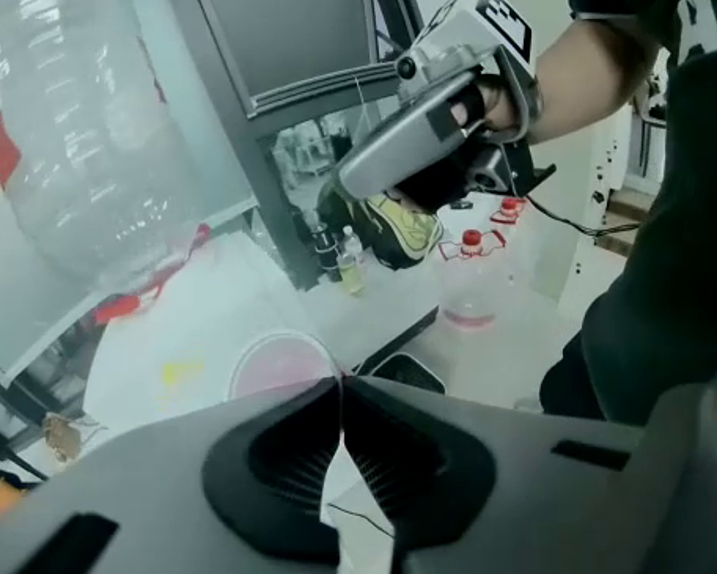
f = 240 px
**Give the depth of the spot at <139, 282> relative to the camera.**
22 cm.

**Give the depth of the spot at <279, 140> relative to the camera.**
75 cm.

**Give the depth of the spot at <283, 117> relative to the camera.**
66 cm.

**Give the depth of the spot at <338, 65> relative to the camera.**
76 cm.

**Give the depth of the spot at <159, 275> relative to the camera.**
24 cm.

